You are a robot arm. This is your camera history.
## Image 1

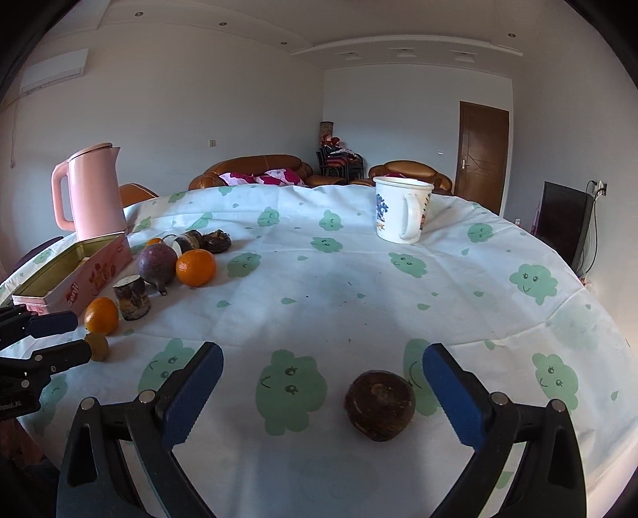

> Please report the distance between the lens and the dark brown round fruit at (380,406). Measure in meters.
The z-distance from the camera to the dark brown round fruit at (380,406) is 0.11 m.
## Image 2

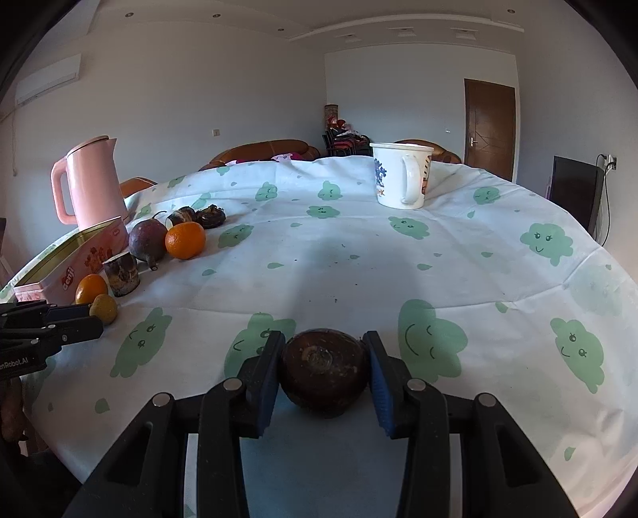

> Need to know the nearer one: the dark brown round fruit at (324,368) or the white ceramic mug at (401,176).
Comparing the dark brown round fruit at (324,368) with the white ceramic mug at (401,176), the nearer to the camera is the dark brown round fruit.
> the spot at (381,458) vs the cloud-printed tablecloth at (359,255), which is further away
Measured from the camera, the farther of the spot at (381,458) and the cloud-printed tablecloth at (359,255) is the cloud-printed tablecloth at (359,255).
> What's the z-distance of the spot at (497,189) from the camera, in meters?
Seen from the camera, the spot at (497,189) lies at a depth of 0.28 m.
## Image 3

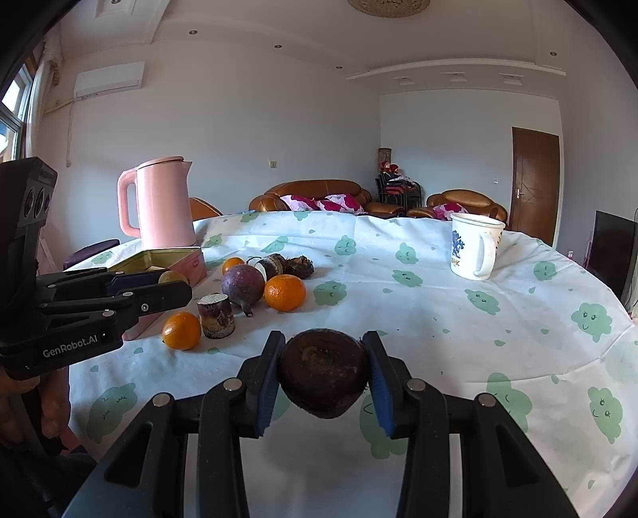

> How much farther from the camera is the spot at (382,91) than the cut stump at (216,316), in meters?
Measured from the camera, the spot at (382,91) sits behind the cut stump at (216,316) by 3.54 m.
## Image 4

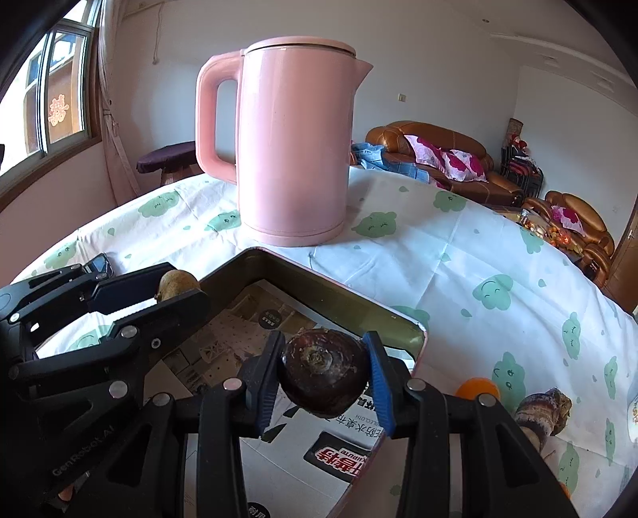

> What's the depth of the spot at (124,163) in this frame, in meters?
Seen from the camera, the spot at (124,163) lies at a depth of 1.38 m.
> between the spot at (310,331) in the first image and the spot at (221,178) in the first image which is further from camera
Comparing how far the spot at (310,331) in the first image and the spot at (221,178) in the first image are from the camera, the farther is the spot at (221,178) in the first image.
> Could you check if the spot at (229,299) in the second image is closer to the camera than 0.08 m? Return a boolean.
False
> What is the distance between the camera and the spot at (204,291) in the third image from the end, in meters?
The spot at (204,291) in the third image from the end has a depth from the camera of 0.18 m.
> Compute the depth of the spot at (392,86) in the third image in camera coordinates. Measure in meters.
The z-distance from the camera to the spot at (392,86) in the third image is 3.45 m.
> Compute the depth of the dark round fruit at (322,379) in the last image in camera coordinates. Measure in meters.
The camera sees the dark round fruit at (322,379) in the last image at a depth of 0.09 m.
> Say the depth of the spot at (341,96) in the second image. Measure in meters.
The spot at (341,96) in the second image appears at a camera distance of 3.74 m.
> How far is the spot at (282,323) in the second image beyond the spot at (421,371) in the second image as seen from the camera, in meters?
Behind the spot at (421,371) in the second image, at a greater camera distance, sits the spot at (282,323) in the second image, by 0.04 m.
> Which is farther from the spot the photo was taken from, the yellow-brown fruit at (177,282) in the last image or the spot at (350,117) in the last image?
Measured from the camera, the farther of the yellow-brown fruit at (177,282) in the last image and the spot at (350,117) in the last image is the spot at (350,117) in the last image.
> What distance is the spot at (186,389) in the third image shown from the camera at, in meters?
Seen from the camera, the spot at (186,389) in the third image shown lies at a depth of 0.16 m.
